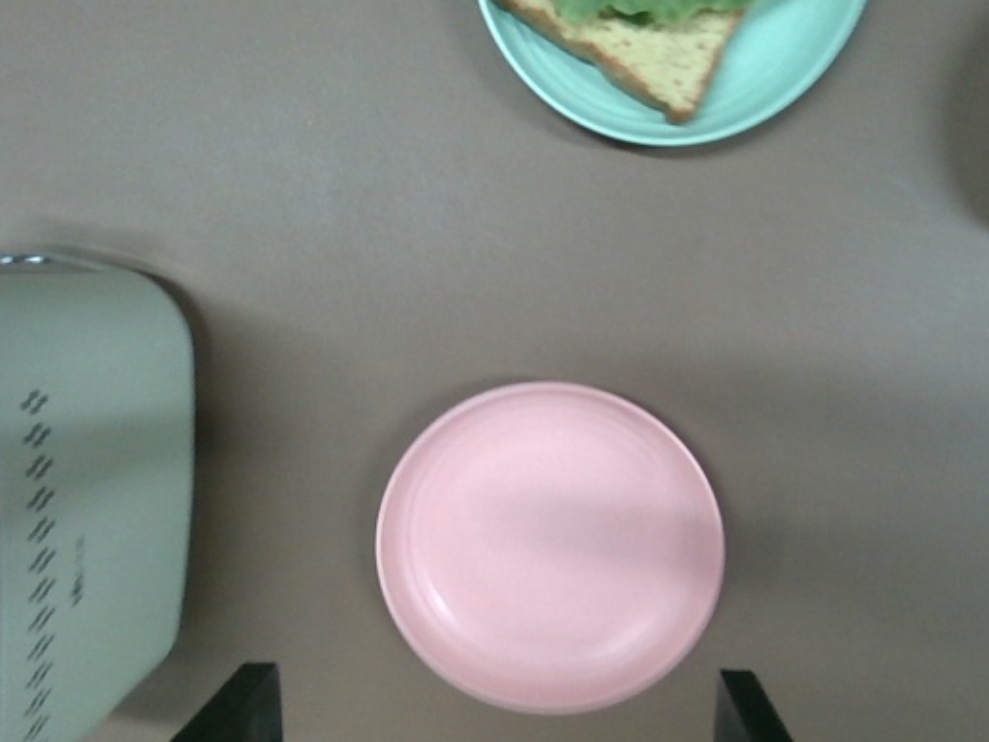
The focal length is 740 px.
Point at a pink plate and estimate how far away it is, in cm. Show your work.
Location: (550, 545)
Edges: (377, 547), (723, 547)
Span in the image = 723 - 377 = 346 px
True span ~ 20.2 cm
Distance = focal length * true span / span in the image = 740 * 20.2 / 346 = 43.2 cm
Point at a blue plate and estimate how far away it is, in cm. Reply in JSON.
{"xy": [782, 46], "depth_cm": 37.3}
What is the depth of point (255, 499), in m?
0.444
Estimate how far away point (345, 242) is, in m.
0.410
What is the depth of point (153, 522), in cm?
38.6
